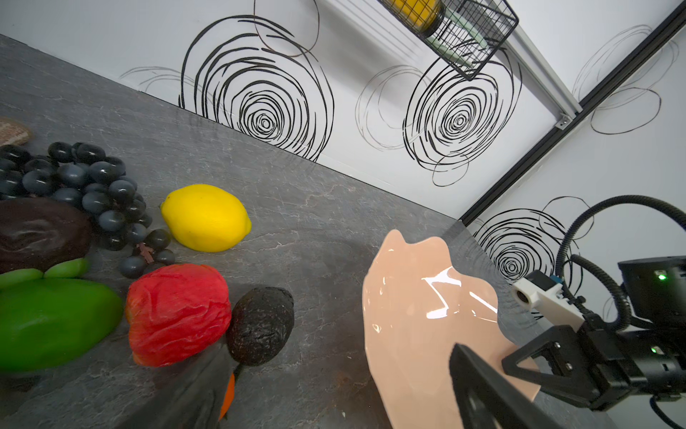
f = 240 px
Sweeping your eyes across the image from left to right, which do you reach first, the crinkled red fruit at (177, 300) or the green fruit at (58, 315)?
the green fruit
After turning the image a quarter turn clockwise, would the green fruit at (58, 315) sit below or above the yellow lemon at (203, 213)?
above
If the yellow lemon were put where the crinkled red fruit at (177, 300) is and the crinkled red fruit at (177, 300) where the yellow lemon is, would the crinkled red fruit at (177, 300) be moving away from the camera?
yes
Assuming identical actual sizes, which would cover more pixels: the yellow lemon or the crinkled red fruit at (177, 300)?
the crinkled red fruit
